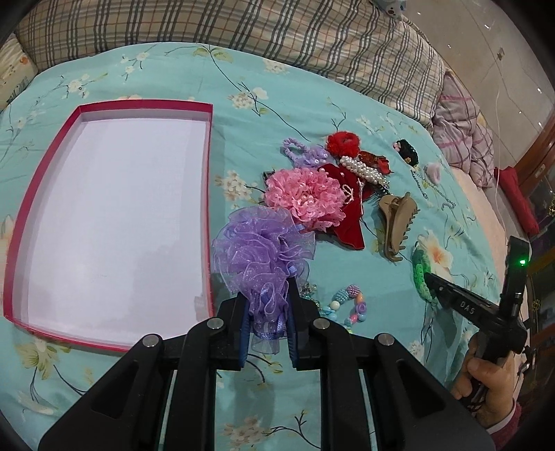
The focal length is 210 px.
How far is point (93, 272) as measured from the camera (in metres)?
0.14

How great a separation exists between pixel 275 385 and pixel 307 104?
1.379ft

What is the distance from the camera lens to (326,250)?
229mm

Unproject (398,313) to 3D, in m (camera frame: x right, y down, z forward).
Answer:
(0.146, 0.096, 0.190)

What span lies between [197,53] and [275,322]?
0.44 m

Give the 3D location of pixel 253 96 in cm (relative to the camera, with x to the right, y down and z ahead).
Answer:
(-2.5, -22.3, 31.9)

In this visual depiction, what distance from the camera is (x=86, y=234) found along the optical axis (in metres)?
0.15

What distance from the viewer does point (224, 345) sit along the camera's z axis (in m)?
0.07

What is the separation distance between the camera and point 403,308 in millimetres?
195

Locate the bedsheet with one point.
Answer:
(146, 66)

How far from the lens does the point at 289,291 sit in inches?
4.07

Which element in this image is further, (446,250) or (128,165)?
(446,250)

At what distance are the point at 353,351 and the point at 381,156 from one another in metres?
0.35

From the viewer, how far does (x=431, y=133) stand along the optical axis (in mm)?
577

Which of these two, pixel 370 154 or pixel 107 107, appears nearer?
pixel 107 107

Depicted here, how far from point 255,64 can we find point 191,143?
25.4 cm

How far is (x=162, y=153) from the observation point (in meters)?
0.22
